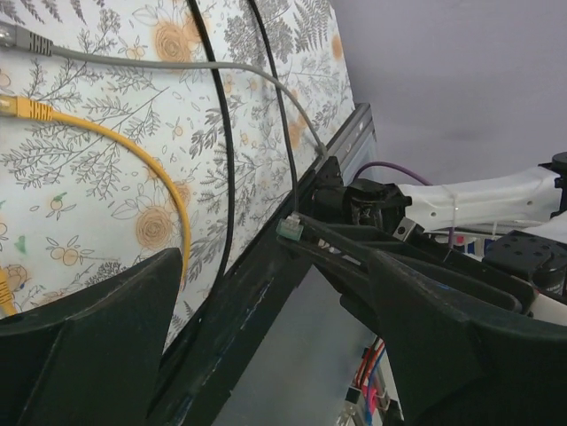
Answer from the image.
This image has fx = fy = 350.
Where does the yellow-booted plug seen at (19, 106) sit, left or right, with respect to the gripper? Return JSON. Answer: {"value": "left"}
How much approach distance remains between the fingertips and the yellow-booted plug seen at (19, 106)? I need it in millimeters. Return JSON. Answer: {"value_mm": 111}
